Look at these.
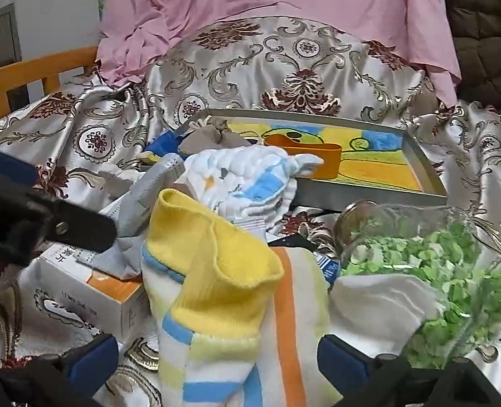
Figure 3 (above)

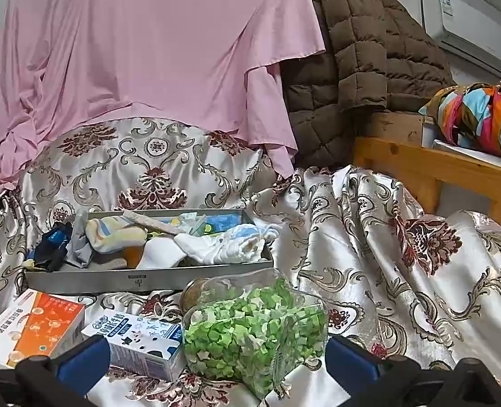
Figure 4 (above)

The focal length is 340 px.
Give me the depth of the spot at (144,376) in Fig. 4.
approx. 267 millimetres
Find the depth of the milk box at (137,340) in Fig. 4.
approx. 287 millimetres
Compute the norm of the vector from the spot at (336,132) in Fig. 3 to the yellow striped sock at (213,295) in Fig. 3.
approx. 448 millimetres
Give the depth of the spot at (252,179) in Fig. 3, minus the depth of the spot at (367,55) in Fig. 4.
-427 millimetres
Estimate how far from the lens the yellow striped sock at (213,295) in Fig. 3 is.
approx. 138 millimetres
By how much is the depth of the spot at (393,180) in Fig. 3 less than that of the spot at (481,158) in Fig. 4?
68 millimetres
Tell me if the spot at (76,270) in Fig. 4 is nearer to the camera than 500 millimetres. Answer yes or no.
yes
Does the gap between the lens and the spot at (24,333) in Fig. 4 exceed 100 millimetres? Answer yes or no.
yes
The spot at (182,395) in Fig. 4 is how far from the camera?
approx. 251 millimetres
